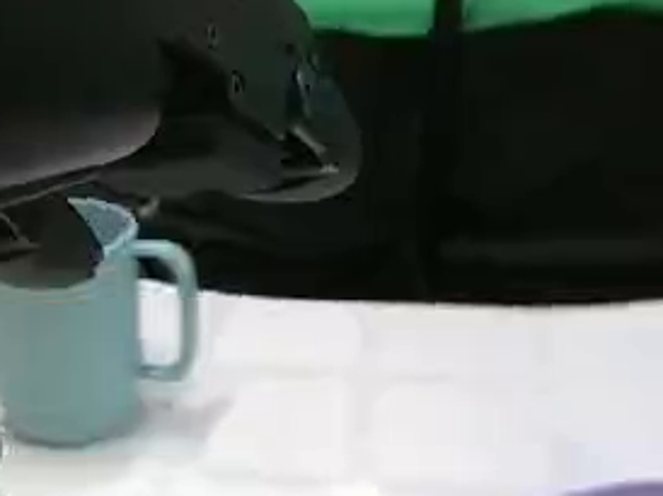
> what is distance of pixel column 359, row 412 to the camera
Approximately 18 inches.
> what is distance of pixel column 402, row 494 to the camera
Approximately 16 inches.
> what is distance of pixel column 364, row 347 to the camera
Approximately 21 inches.
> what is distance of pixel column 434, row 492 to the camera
Approximately 16 inches.
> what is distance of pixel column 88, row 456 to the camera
Approximately 17 inches.
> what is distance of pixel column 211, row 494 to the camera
Approximately 16 inches.
